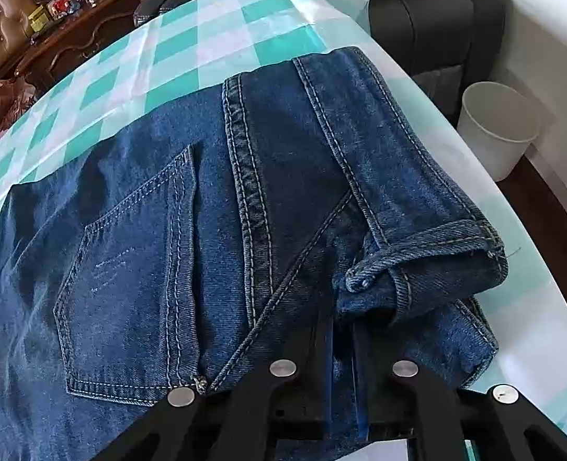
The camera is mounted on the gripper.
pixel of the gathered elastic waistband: No gathered elastic waistband visible
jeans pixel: (150,219)
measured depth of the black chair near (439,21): 54.9 cm
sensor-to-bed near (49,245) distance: Bed not found
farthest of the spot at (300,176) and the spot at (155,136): The spot at (155,136)
